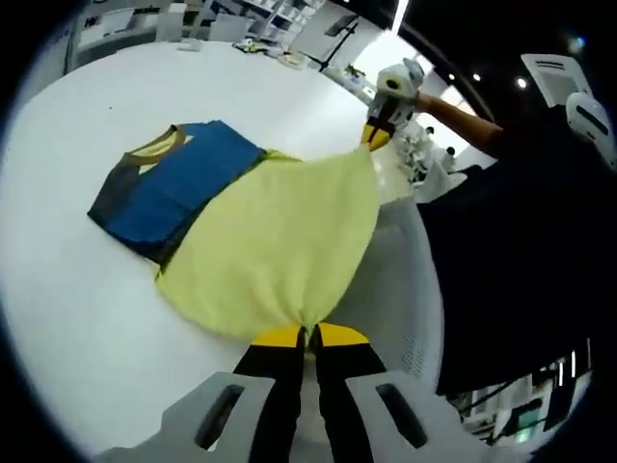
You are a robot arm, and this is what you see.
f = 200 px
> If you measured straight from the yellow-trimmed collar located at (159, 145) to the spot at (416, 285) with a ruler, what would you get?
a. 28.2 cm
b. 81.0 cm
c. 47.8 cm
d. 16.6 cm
c
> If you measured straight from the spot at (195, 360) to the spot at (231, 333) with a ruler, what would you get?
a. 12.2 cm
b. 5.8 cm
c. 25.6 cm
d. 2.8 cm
b
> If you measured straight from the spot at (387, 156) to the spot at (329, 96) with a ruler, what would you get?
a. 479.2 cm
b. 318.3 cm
b
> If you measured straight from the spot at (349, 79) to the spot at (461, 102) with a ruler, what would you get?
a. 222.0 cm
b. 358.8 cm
b
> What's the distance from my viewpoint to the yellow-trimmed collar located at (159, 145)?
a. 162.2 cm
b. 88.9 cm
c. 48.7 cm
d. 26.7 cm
d
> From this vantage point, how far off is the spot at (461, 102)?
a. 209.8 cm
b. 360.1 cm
b
